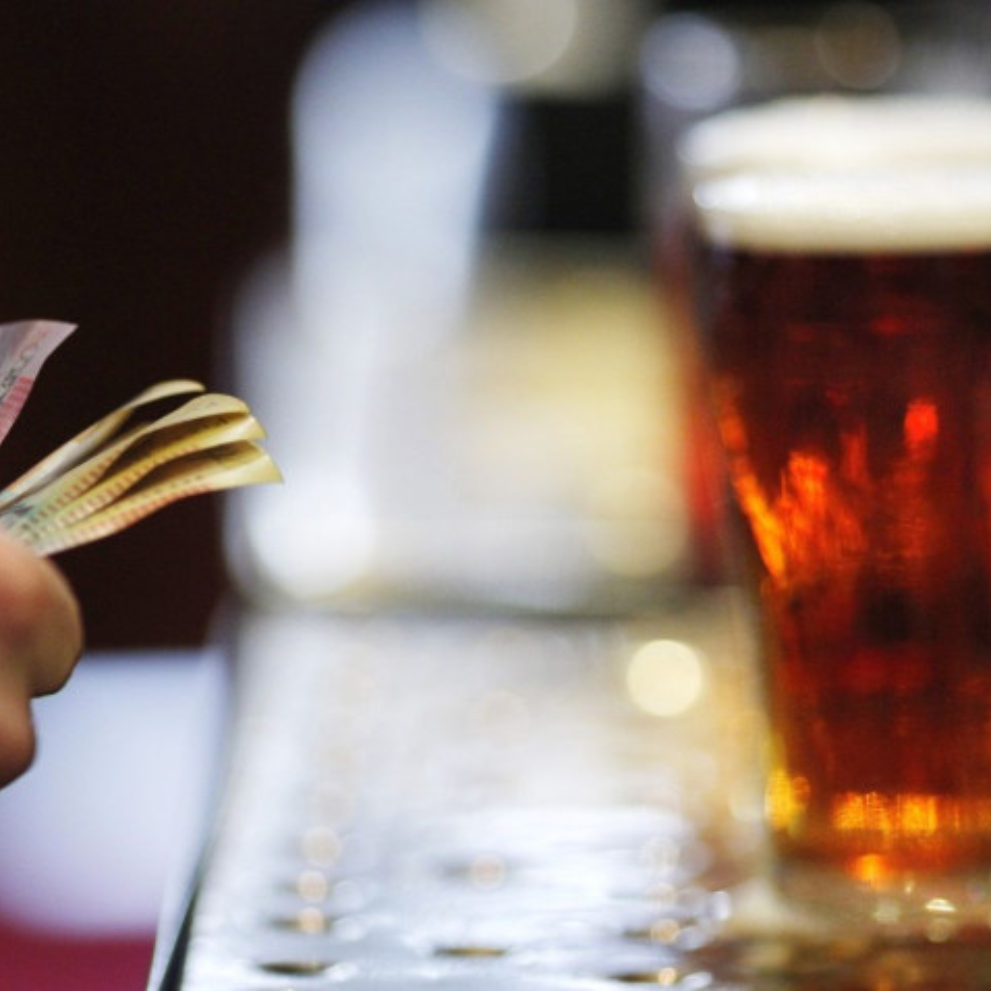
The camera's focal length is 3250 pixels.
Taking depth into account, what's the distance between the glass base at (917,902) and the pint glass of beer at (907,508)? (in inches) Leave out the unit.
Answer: 3.1
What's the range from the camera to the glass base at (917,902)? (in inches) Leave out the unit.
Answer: 25.8
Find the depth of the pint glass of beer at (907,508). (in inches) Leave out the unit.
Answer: 26.0
